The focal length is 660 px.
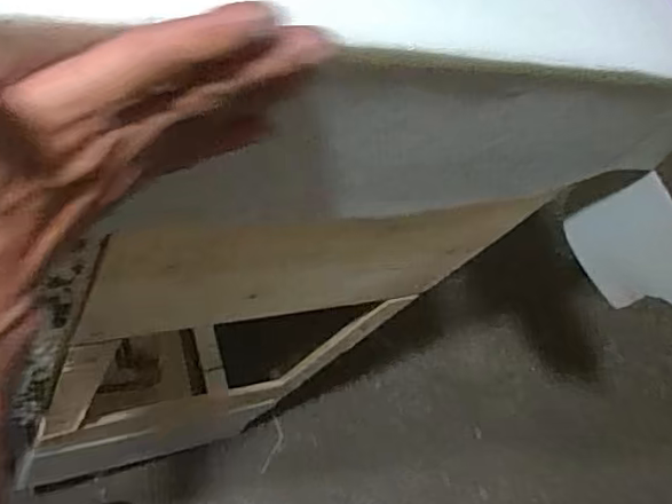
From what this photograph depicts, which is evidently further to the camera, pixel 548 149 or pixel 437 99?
pixel 548 149

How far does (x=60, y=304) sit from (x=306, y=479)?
0.859m

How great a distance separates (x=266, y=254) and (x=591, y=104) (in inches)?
9.38

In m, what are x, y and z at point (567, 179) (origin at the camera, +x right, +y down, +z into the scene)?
(0.177, -0.056, 0.500)

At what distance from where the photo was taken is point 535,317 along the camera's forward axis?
1.247 metres

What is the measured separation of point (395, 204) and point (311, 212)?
62 millimetres

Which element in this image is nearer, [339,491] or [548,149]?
[548,149]

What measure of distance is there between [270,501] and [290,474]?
0.185 ft

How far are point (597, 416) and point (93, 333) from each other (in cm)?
96.8

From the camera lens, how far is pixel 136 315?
493 millimetres

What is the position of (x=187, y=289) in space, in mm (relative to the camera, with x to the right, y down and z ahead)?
(-109, 27, 484)

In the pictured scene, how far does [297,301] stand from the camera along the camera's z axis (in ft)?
1.910

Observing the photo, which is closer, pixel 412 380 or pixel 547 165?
pixel 547 165

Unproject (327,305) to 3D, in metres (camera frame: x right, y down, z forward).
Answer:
(-0.007, 0.050, 0.616)

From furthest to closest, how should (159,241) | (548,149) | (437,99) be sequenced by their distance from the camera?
1. (548,149)
2. (159,241)
3. (437,99)

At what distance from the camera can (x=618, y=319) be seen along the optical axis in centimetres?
119.9

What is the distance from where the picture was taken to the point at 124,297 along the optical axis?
1.488ft

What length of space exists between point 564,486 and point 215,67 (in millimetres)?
1111

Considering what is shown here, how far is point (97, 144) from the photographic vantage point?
234 millimetres

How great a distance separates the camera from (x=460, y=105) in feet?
1.151

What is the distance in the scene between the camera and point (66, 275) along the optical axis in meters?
0.400

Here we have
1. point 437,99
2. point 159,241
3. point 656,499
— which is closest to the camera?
point 437,99

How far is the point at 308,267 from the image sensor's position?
1.713ft
